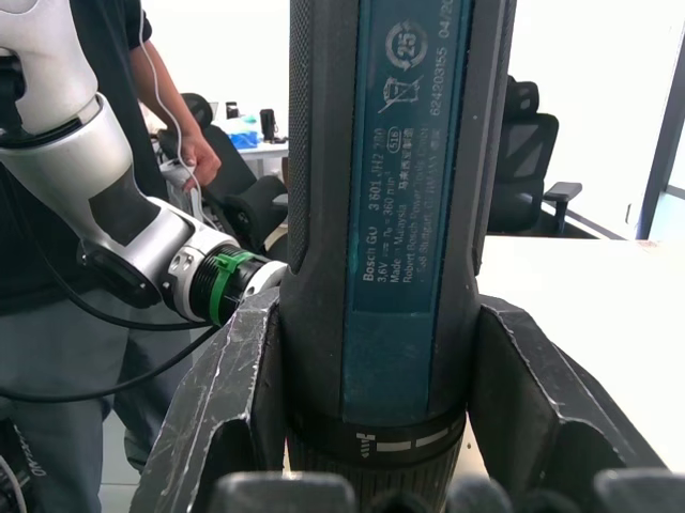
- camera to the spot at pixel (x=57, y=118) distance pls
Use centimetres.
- approximately 21 centimetres
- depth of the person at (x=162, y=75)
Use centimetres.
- approximately 81 centimetres
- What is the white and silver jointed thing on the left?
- A robot arm
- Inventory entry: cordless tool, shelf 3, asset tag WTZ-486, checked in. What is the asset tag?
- WTZ-486
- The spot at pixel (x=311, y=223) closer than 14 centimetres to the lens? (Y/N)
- Y
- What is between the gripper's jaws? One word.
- Screwdriver
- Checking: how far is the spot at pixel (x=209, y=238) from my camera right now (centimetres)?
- approximately 28 centimetres
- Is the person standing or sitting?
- The person is standing.
